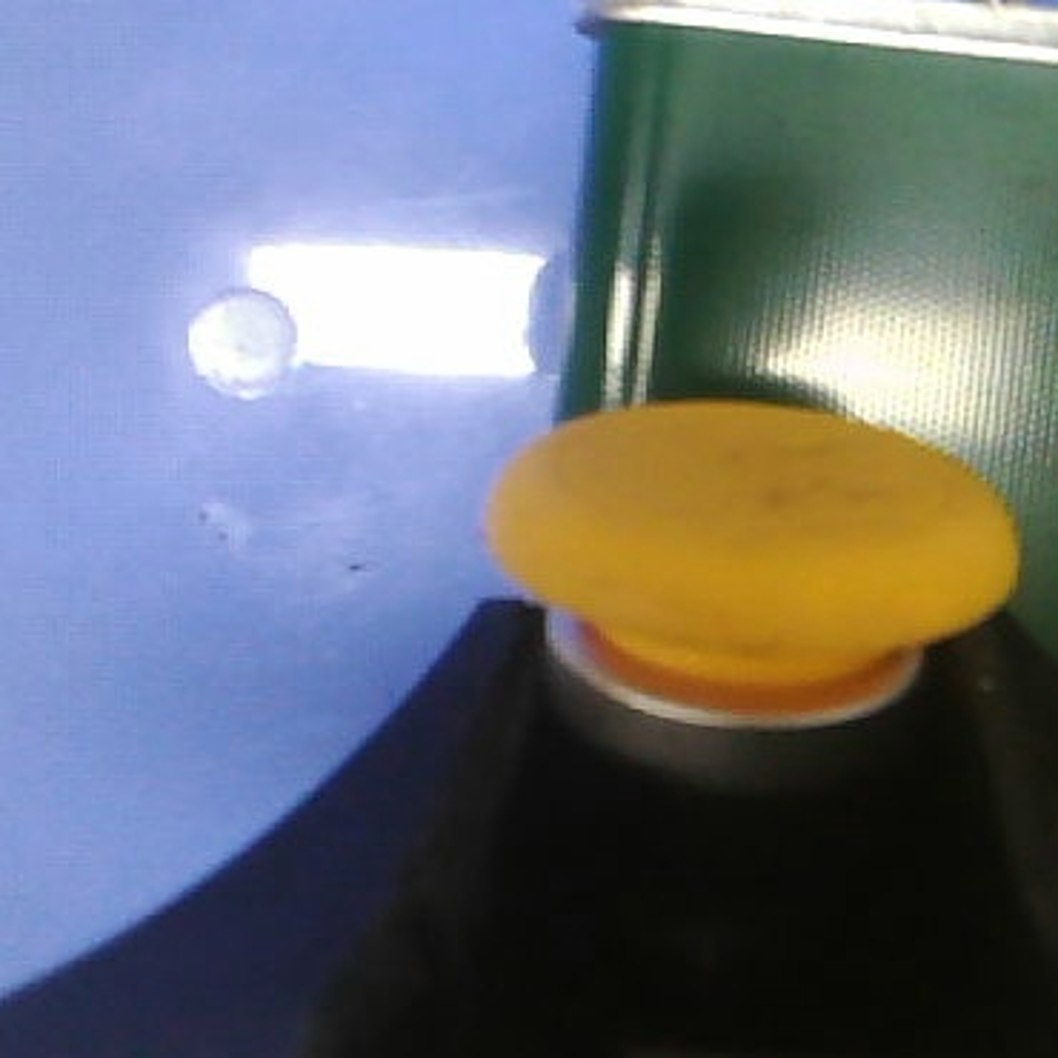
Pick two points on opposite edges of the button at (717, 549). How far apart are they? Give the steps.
Physical size ~ 4.3 cm
Edge pixels: (493, 549), (1019, 549)
Size in the image = 1019 - 493 = 526 px
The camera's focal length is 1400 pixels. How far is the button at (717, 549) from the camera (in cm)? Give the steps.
Distance = focal length * physical size / size in the image = 1400 * 4.3 / 526 = 11.4 cm
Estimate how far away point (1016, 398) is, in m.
0.16
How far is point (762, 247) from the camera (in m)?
0.15
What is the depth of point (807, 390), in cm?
15.7
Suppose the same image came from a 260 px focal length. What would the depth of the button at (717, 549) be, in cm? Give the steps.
Distance = focal length * physical size / size in the image = 260 * 4.3 / 526 = 2.1 cm
